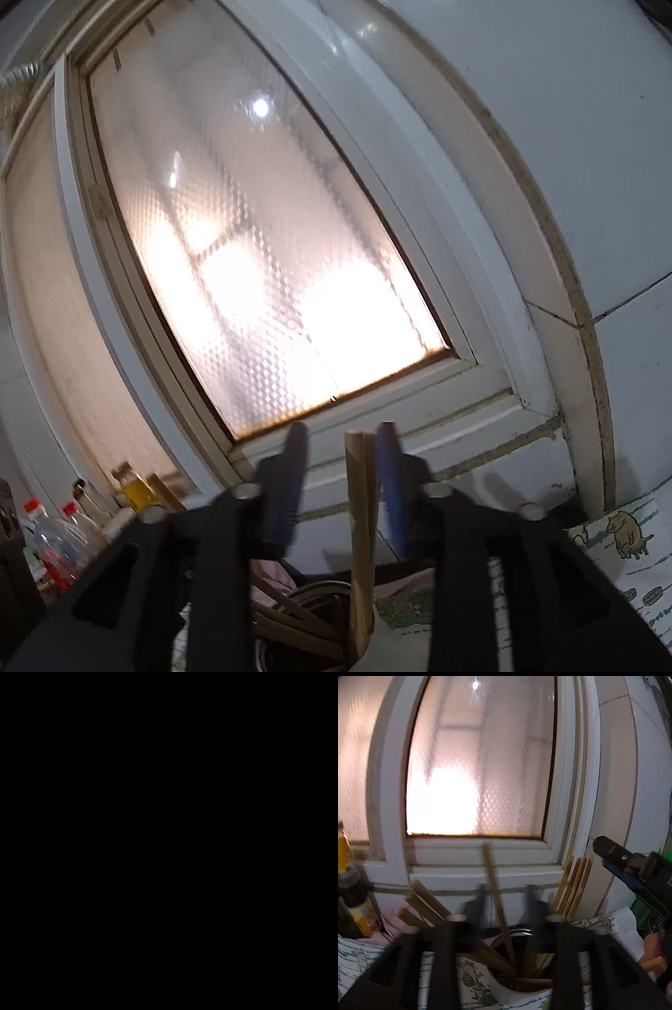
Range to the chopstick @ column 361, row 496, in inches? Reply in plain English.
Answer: It's roughly 5.0 in from the lens.
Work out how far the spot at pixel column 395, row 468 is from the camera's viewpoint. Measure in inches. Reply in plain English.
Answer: It's about 3.4 in away.
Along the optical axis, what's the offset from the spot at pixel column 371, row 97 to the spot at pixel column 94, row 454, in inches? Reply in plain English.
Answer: About 10.5 in further away.
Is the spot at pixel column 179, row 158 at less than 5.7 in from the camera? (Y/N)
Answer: N
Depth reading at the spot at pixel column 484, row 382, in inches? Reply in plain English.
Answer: Its depth is about 11.5 in.
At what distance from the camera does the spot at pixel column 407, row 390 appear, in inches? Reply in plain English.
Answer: It's roughly 12.7 in from the lens.
